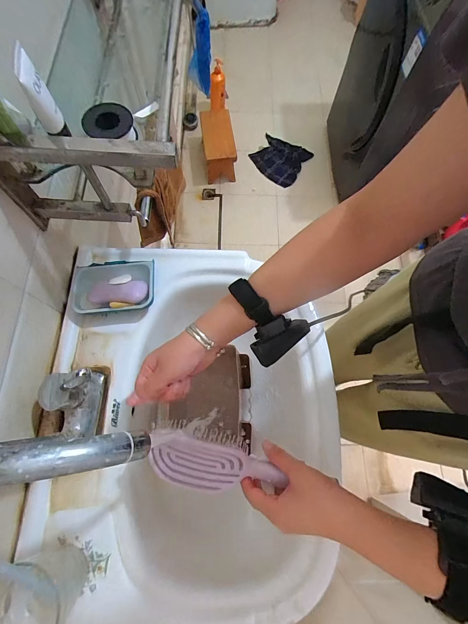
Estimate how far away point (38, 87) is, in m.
0.309
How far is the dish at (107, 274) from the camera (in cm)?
50.3
